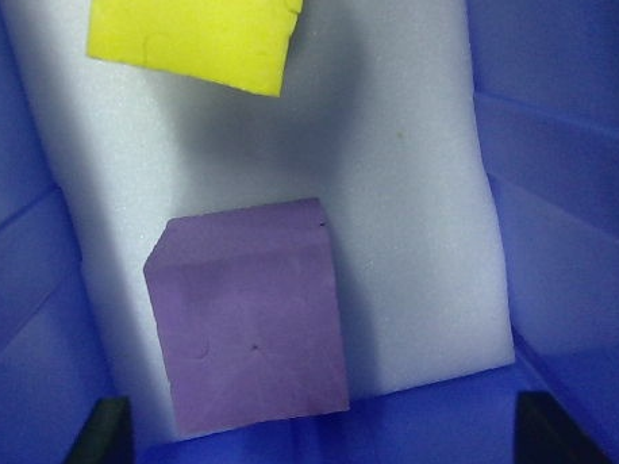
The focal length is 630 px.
For the purple block, the width is 5.7 cm.
